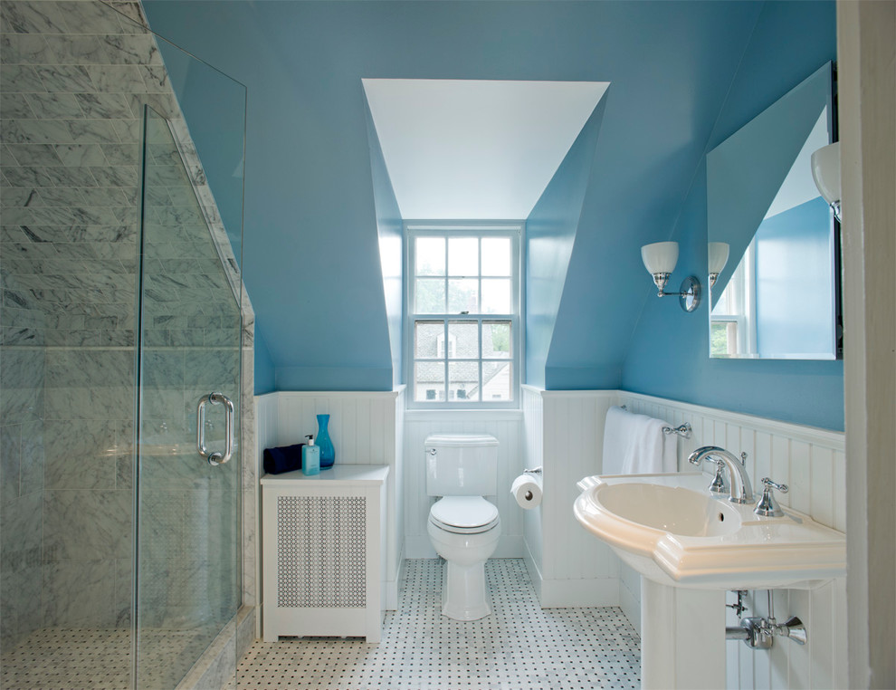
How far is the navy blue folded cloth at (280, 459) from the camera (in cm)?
222.9
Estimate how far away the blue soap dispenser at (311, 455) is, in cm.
222.7
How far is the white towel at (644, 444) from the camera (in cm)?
196.1
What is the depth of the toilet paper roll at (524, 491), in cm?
231.1
